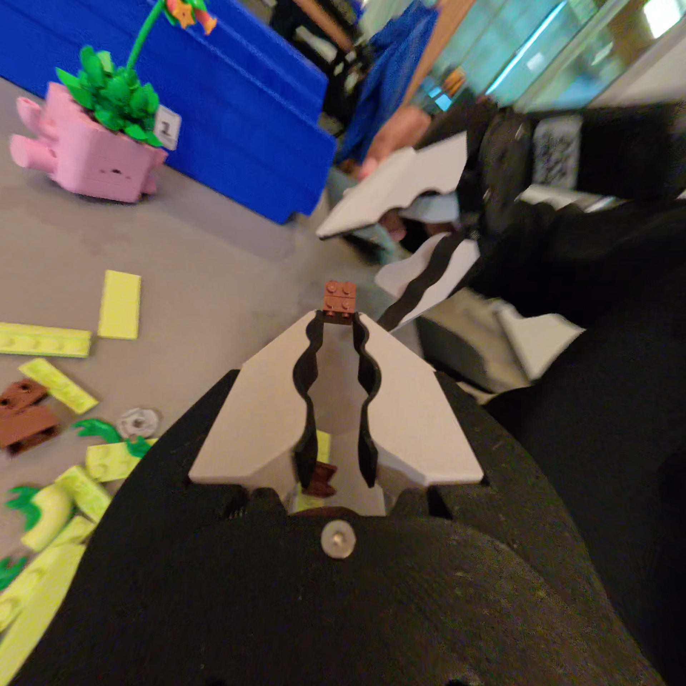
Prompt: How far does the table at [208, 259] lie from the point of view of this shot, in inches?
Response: 9.1 in.

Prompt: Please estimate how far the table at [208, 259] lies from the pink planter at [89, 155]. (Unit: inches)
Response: 3.4 in.

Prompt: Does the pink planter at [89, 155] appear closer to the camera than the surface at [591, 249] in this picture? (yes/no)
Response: Yes.

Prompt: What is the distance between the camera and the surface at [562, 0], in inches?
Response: 144.4 in.

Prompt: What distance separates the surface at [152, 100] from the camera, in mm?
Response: 175 mm.

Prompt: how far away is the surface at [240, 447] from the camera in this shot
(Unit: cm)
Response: 7.0 cm.

